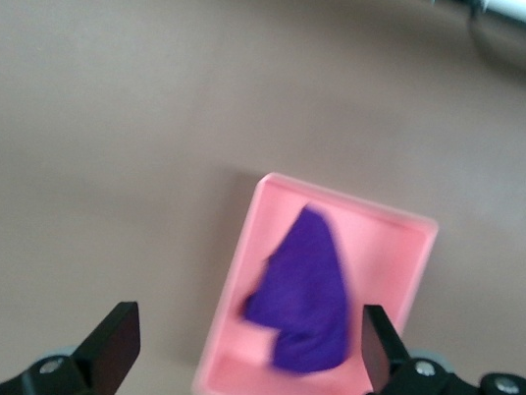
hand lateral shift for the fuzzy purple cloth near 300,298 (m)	right by 0.05
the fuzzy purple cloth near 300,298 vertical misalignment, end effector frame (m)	down by 0.17
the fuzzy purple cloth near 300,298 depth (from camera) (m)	0.57
